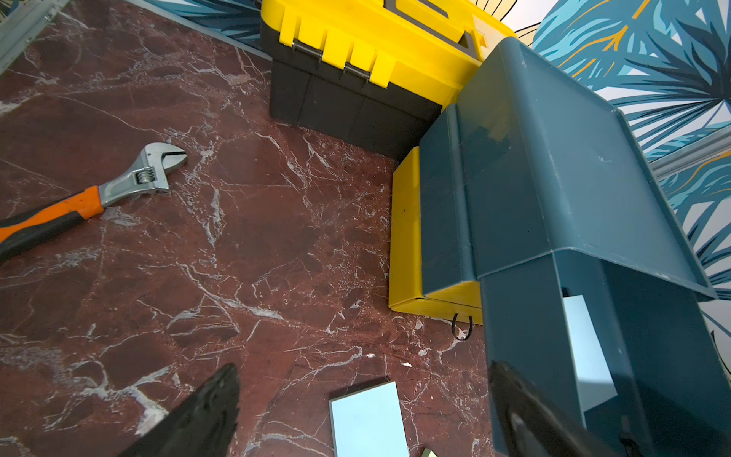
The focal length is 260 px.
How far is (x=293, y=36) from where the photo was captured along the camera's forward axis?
0.250 meters

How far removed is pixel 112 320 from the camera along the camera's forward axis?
0.226 metres

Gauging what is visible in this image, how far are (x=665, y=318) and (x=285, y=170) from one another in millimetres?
427

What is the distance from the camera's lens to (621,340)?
0.828 feet

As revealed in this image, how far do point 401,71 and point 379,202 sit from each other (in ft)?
0.554

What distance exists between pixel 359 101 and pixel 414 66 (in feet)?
0.258

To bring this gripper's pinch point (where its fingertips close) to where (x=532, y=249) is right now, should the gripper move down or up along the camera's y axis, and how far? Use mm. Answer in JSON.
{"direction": "up", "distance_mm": 37}

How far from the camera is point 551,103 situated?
220mm

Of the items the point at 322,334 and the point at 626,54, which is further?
the point at 626,54

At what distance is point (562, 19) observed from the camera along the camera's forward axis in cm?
39.9

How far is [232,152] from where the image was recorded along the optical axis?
12.96 inches

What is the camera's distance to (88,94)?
287mm

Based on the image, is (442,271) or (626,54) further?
(626,54)

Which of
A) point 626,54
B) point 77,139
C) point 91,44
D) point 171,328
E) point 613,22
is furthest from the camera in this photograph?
point 626,54

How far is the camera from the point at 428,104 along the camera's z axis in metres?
0.322

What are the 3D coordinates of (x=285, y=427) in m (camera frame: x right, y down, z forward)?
(-0.077, 0.181, 0.247)

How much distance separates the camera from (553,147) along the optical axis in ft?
0.610

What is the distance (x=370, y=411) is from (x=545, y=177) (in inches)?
10.42

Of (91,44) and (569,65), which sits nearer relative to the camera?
(91,44)

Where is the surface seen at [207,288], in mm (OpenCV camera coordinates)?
(-162, 58, 263)

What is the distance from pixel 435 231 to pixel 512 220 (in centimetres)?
9.1

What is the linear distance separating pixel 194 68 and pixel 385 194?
0.317 m

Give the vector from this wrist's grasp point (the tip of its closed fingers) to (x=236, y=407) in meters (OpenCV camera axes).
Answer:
(-0.047, 0.011, -0.001)

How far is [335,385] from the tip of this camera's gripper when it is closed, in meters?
0.215

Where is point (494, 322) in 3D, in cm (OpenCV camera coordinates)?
(9.4, 6.4, 18.4)

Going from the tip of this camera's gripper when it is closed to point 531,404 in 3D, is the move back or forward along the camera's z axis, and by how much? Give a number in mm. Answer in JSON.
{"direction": "back", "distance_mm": 23}

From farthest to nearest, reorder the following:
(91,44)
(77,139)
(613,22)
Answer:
(613,22)
(91,44)
(77,139)
